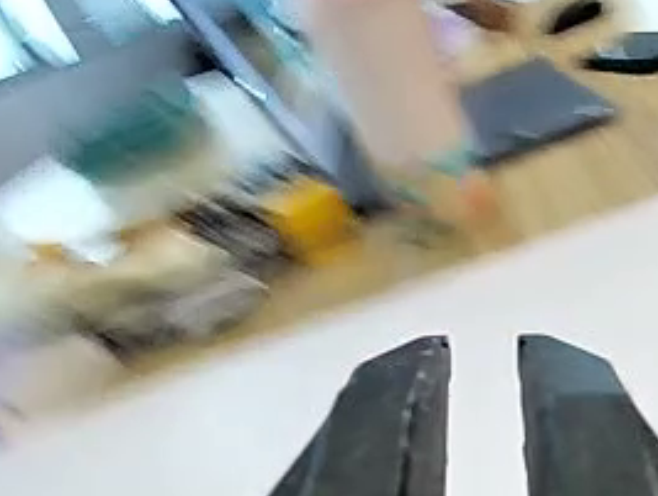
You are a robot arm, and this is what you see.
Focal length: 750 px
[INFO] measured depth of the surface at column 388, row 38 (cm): 47.9
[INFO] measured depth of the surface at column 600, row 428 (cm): 6.6
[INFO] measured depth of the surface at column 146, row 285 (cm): 55.6
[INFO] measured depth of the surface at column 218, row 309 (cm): 54.3
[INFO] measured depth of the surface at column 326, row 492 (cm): 6.4
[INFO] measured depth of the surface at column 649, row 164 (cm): 46.8
